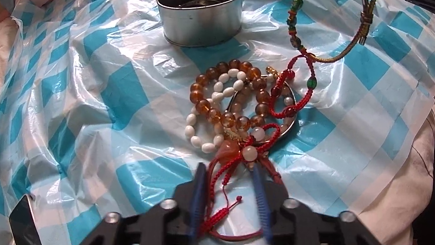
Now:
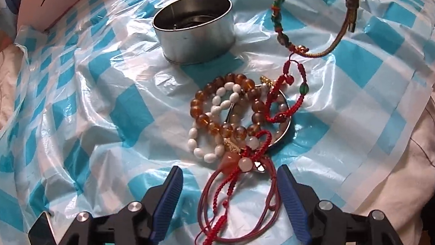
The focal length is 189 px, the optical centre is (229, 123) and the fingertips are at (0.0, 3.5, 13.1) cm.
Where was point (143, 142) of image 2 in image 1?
[135, 125]
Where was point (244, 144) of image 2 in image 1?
[247, 135]
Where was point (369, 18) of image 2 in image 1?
[378, 23]
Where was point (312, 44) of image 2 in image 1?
[321, 41]
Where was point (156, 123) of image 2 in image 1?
[151, 106]
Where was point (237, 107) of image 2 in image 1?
[240, 96]
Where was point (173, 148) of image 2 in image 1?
[168, 134]
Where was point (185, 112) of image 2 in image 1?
[184, 97]
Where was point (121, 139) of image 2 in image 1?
[111, 120]
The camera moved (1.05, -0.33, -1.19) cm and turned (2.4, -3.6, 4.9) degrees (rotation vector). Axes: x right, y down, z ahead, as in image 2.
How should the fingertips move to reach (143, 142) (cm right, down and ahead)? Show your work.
Same point in image 1: (135, 125)
Lens distortion: small
Corrected for the turn = (135, 125) rotated by (-2.4, 3.6, -4.9) degrees = (150, 140)
Disparity in x = 150 - 143 = 7 px, too small to triangulate
Estimated depth ≈ 16.9 cm
Right of the camera ≈ -8.3 cm
Down from the camera ≈ 1.8 cm
Offset = (right, down, depth) - fingertips = (-8.3, 1.8, 16.9) - (0.0, 3.5, 13.1) = (-8.3, -1.7, 3.8) cm
Between the fingers? no
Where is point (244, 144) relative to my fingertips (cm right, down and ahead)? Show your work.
Same point in image 1: (247, 135)
Lens distortion: small
Corrected for the turn = (247, 135) rotated by (-2.4, 3.6, -4.9) degrees = (260, 141)
Disparity in x = 260 - 244 = 16 px
Pixels from centre = 260 - 229 = 31 px
Depth = (focal length * move right - pixels from centre * move ahead) / disparity = (189 * 1.05 - 31 * (-1.19)) / 16 = (198.45 - (-36.89)) / 16 = 235.34 / 16 = 14.7 cm
Right of the camera = (x - centre x) * depth / focal length = (244 - 229) * 14.7 / 189 = 1.2 cm
Down from the camera = (y - centre y) * depth / focal length = (144 - 123) * 14.7 / 189 = 1.6 cm
Offset = (right, down, depth) - fingertips = (1.2, 1.6, 14.7) - (0.0, 3.5, 13.1) = (1.2, -1.9, 1.6) cm
Between the fingers? no
